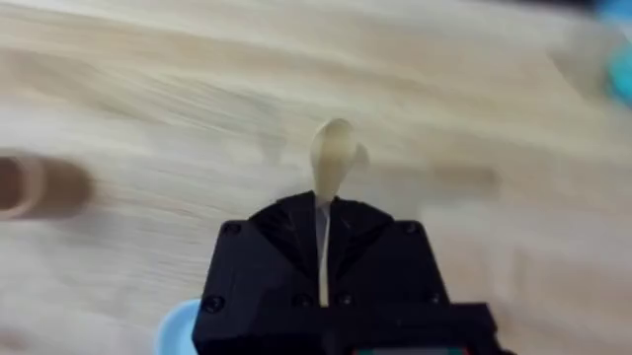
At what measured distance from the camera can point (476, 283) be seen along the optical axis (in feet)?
1.052

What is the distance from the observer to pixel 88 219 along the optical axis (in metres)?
0.333

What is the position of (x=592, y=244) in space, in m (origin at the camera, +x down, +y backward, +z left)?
(0.065, -0.324, -0.244)

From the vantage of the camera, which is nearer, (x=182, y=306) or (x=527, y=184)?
(x=182, y=306)

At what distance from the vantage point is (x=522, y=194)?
1.085ft

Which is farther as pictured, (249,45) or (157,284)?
(249,45)

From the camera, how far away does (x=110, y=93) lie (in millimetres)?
346

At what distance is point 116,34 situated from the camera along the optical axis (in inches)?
13.85

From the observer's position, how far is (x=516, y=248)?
1.064ft

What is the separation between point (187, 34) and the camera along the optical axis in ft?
1.153

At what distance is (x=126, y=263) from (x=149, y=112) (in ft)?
0.464

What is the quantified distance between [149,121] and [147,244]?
4.51 inches

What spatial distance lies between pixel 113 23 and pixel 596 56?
18.50 inches

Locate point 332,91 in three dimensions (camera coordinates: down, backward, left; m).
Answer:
(-0.078, -0.344, -0.011)

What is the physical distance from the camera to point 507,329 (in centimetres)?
31.4

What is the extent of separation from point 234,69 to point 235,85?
0.016m

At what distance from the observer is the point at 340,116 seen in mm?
341

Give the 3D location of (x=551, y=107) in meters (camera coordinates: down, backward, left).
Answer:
(-0.061, -0.341, -0.218)

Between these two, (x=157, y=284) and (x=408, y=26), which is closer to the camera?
(x=157, y=284)

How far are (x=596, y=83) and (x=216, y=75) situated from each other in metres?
0.363

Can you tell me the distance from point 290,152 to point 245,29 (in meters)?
0.130
